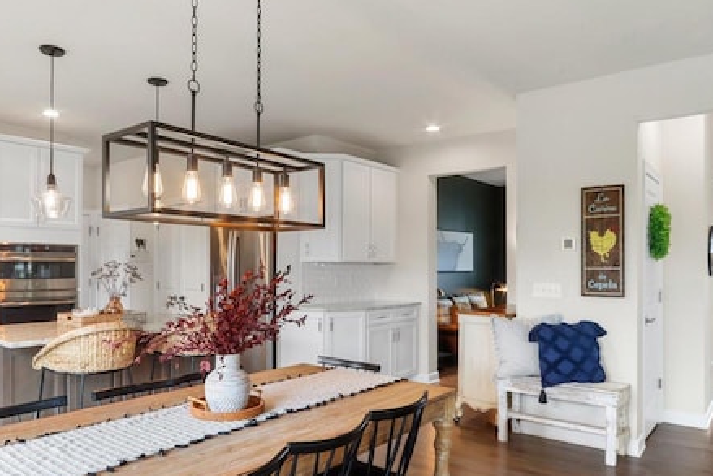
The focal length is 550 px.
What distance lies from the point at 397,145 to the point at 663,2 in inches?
138

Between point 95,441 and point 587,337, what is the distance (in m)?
3.37

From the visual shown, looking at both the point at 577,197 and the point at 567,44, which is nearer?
the point at 567,44

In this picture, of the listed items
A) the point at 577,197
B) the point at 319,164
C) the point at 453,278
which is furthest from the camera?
the point at 453,278

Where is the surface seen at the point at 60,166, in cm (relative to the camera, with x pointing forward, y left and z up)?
(498, 276, 67)

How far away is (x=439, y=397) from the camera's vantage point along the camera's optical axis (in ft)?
8.11

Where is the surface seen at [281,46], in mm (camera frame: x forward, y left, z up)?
(3529, 480, 1208)

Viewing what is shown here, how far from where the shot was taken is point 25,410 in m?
2.01

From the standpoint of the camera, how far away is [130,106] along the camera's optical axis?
4687mm

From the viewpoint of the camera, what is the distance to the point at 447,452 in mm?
2456

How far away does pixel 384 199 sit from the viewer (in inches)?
243

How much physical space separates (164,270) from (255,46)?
405cm

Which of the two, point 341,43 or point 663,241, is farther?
point 663,241

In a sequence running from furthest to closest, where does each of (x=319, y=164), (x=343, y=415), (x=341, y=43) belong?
(x=341, y=43) > (x=319, y=164) > (x=343, y=415)

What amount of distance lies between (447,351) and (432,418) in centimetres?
511

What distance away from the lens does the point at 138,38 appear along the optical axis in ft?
10.9

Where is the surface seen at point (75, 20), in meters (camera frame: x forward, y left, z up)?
(3.06, 1.59, 1.23)

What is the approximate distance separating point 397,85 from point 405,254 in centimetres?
249

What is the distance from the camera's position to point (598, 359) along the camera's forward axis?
4.01 m

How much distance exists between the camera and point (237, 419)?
1990mm

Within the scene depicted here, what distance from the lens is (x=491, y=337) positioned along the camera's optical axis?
185 inches

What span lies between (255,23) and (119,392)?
2133 millimetres

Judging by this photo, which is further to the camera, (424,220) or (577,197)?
(424,220)
